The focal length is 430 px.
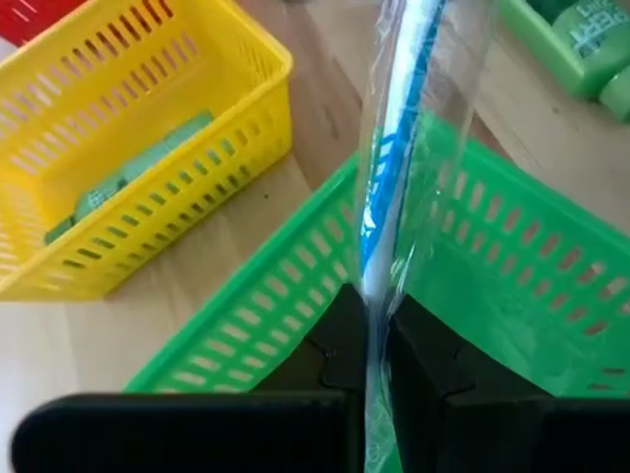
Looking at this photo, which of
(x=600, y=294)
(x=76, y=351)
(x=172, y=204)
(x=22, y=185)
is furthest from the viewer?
(x=22, y=185)

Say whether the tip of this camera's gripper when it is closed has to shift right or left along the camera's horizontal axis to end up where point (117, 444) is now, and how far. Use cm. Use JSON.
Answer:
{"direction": "left", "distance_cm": 3.2}

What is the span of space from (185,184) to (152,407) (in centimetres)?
16.2

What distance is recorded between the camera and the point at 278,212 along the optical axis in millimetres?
215

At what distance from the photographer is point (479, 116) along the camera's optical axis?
0.677 ft

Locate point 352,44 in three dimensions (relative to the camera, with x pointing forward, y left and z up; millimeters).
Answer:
(244, -22, 111)

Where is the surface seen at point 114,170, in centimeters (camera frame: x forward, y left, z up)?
(24.3, 11.2, 3.7)

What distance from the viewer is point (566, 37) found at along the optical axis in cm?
18.0

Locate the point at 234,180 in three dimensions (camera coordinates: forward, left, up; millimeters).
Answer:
(212, 39, 27)

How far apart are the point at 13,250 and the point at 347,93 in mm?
182

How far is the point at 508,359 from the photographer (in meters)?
0.162

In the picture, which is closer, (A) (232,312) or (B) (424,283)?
(A) (232,312)

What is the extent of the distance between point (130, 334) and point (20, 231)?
76mm

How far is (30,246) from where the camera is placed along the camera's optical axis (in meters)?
0.215

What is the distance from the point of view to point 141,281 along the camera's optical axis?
0.221 m

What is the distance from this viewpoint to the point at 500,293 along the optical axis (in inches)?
6.62

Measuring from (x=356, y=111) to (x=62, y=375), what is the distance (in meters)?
0.200

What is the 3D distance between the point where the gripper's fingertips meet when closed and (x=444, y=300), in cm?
7.8

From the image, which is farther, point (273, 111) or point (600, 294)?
point (273, 111)

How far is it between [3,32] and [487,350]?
1.087 feet

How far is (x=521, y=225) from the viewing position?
0.455 feet

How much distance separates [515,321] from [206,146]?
143mm

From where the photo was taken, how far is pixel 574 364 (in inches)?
6.09

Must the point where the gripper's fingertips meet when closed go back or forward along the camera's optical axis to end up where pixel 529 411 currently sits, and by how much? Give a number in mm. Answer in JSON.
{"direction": "back", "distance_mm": 73}

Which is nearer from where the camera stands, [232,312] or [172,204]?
[232,312]

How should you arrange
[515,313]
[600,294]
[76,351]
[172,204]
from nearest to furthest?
[600,294], [515,313], [172,204], [76,351]

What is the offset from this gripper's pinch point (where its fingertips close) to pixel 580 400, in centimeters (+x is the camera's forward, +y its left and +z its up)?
(-7.4, -0.8, 0.6)
